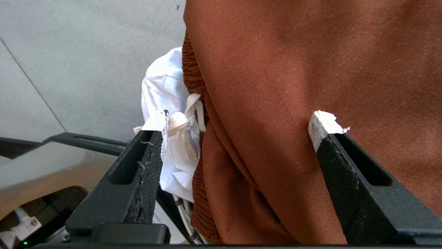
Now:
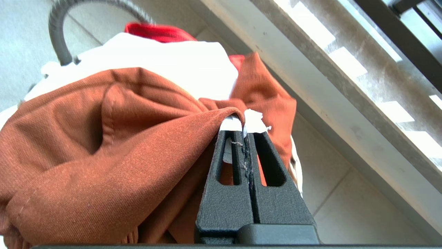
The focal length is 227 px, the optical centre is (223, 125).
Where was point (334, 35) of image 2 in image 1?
out of view
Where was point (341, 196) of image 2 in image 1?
out of view
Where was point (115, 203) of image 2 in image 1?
moved
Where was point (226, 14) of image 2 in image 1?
out of view
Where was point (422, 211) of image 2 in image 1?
out of view
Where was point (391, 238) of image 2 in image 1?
out of view
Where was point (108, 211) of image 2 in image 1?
moved
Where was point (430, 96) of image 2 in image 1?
out of view
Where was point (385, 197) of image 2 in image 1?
out of view
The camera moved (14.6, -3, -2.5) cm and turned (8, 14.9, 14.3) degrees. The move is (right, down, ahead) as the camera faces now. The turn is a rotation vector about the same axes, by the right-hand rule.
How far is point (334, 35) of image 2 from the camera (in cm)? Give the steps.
In image 1: out of view, so can't triangulate
Estimated depth: about 38.3 cm
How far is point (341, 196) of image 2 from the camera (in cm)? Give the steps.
In image 1: out of view, so can't triangulate
Estimated depth: about 67.2 cm
